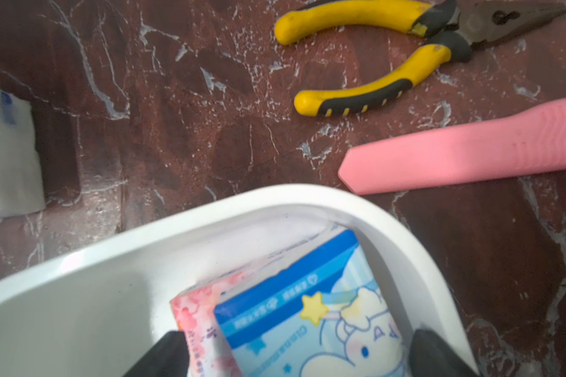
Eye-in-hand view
What's the move from fingertips to the light blue cartoon pack seen at (309, 328), per gripper axis? Answer in millimeters. No need to be exact. -> right: 3, up: 9, back: 1
to point at the long pink bar seen at (557, 136) how must the gripper move in left right and up down
Answer in millimeters. No need to be exact. -> right: 131, up: 43
Looking down the gripper's axis, how far ahead of the tips is the long pink bar seen at (557, 136)? Answer in millimeters. No need to be exact. Leave out the unit. -> 78
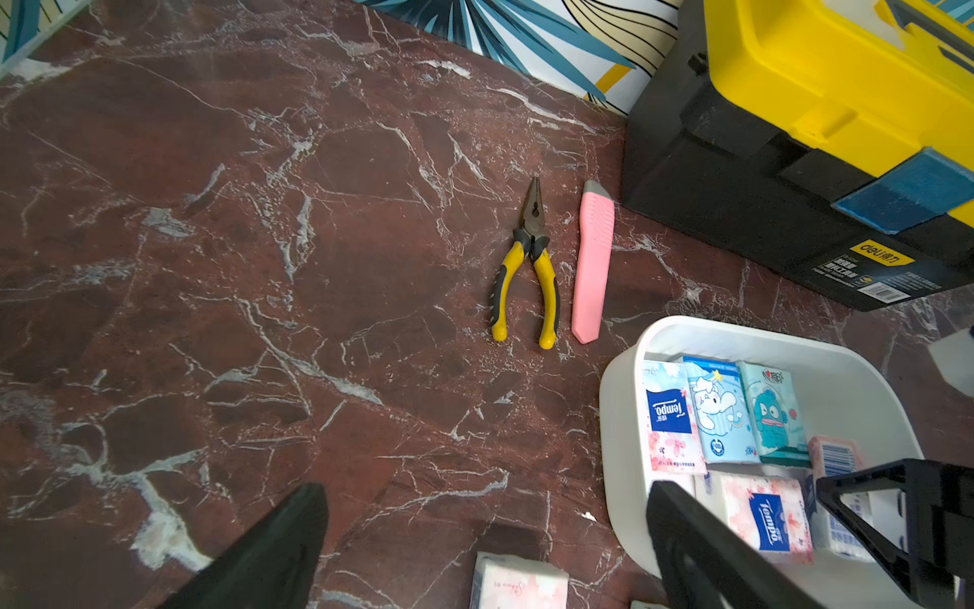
What's the move from fingertips to the pink knife seen at (596, 216), per gripper axis? Answer in millimeters. No need to be exact. -> right: 105, up: 10, forward: 262
Looking down the gripper's axis, how far ahead of the tips is the light blue cartoon pack seen at (728, 442)? Answer in millimeters. No need to be exact. Leave out the unit. -> 120
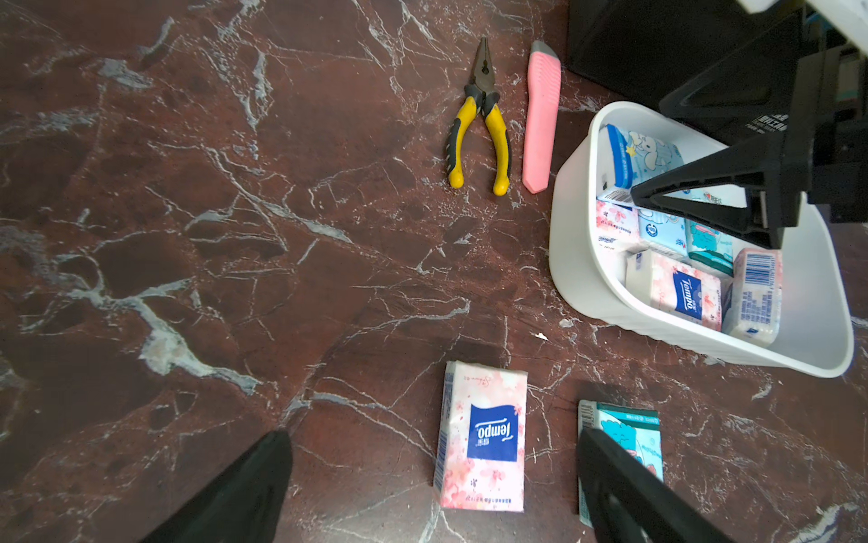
What's the move from fingertips to the pink utility knife seen at (544, 69), per gripper axis? Answer in millimeters. No need to be exact. -> right: 109, up: 118, forward: 288
